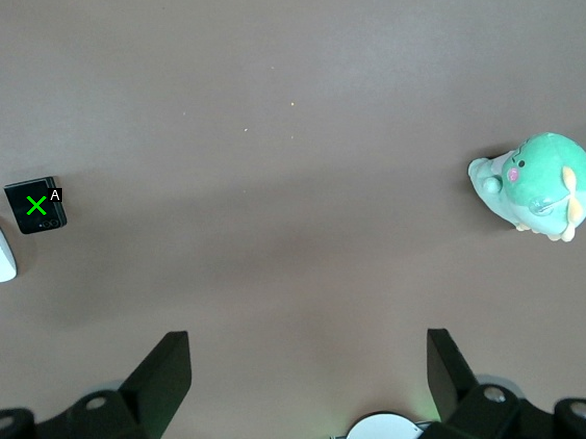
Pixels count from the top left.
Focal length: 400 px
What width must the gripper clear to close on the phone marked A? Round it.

My estimate is 3in.

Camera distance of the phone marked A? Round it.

About 25in.

